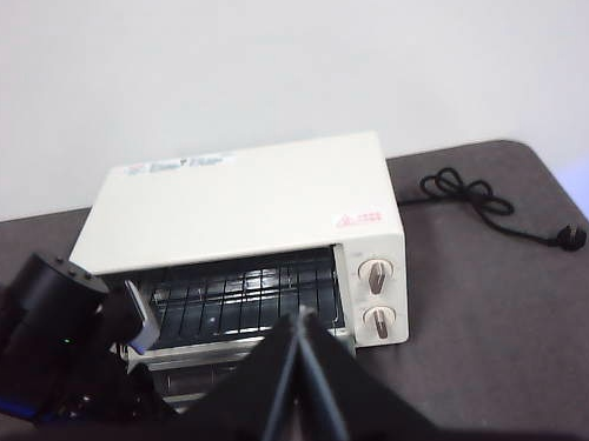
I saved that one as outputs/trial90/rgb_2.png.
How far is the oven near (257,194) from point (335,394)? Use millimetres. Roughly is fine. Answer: Approx. 526 millimetres
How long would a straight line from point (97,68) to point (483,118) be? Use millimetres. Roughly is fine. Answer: Approx. 669 millimetres
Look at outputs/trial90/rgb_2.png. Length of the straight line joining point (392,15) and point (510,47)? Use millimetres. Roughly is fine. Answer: Approx. 213 millimetres
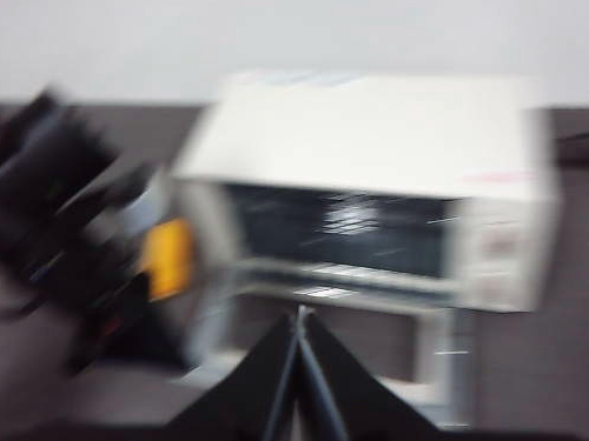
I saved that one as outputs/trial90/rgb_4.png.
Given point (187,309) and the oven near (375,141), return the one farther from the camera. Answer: Point (187,309)
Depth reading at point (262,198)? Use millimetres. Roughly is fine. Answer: Approx. 553 millimetres
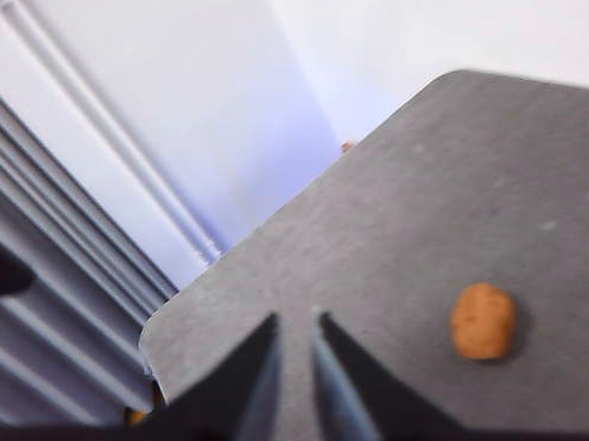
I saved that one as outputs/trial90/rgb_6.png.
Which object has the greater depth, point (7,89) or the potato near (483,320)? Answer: Point (7,89)
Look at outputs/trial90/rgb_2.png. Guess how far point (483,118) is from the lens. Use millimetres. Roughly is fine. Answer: Approx. 962 millimetres
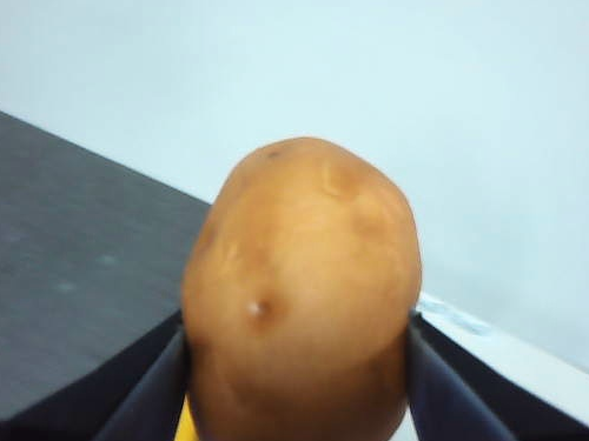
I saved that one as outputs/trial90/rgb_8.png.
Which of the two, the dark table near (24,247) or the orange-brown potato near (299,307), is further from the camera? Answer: The dark table
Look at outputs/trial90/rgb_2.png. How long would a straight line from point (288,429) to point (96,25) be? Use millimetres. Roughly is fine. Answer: Approx. 844 millimetres
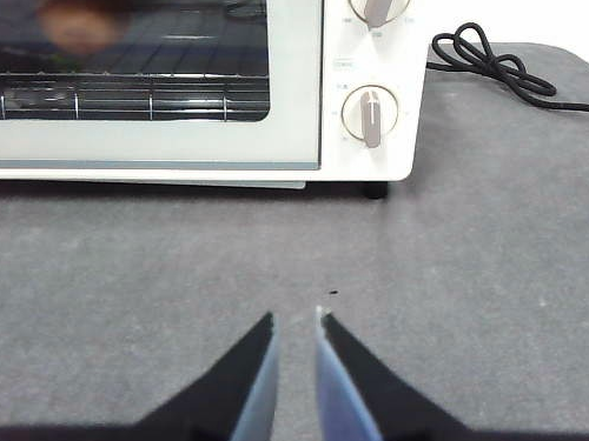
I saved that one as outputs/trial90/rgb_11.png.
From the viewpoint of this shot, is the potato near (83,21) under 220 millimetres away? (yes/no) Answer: No
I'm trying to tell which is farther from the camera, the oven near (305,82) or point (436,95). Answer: Point (436,95)
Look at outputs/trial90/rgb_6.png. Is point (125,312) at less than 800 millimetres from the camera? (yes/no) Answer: No
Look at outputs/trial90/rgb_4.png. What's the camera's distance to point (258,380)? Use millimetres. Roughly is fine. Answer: Approx. 93 millimetres
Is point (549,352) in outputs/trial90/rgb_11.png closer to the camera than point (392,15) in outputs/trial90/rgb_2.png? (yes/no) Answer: Yes
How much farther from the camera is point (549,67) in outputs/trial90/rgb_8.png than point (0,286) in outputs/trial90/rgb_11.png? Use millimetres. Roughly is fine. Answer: 297 millimetres
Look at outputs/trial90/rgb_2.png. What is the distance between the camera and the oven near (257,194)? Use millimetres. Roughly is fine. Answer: Approx. 609 millimetres
